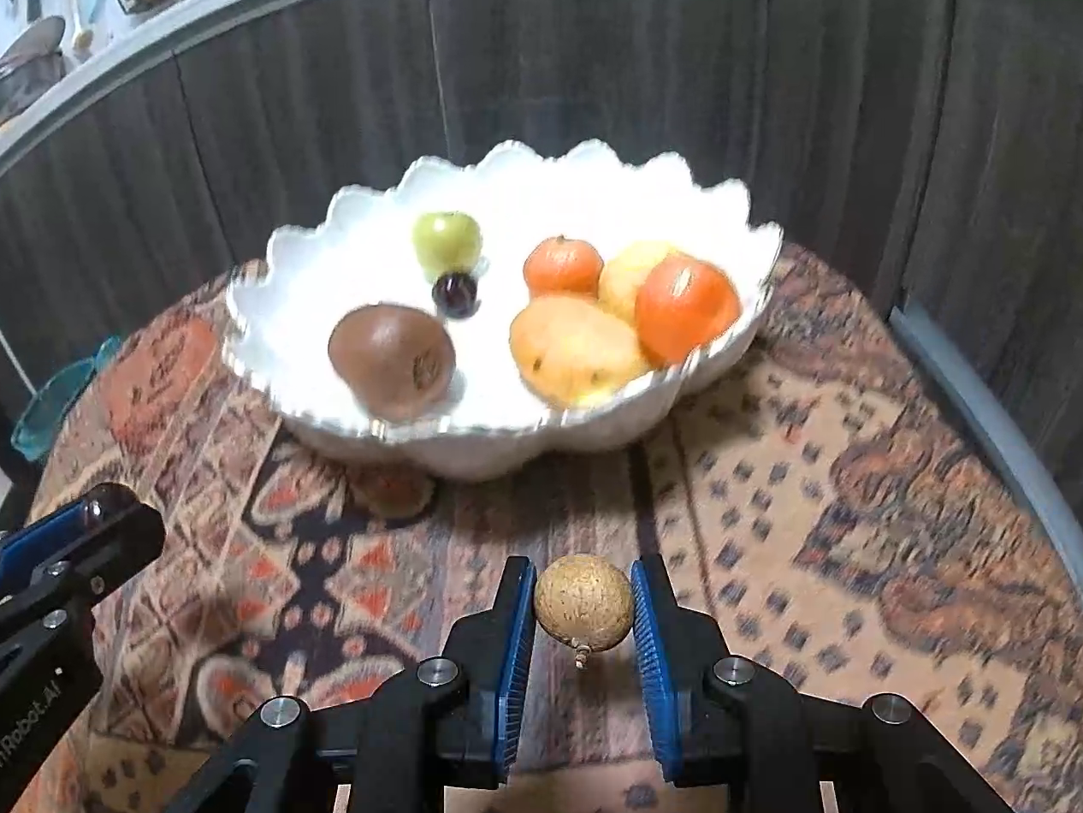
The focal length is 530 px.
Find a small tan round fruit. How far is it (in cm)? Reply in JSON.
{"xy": [582, 600], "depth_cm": 10.7}
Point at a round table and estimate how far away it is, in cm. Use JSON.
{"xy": [872, 460], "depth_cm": 21.2}
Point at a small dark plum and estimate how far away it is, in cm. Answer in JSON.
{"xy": [455, 293], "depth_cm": 28.4}
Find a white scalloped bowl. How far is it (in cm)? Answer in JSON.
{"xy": [300, 254], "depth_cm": 27.9}
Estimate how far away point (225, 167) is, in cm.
59.3
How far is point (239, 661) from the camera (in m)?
0.159
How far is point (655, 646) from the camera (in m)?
0.082
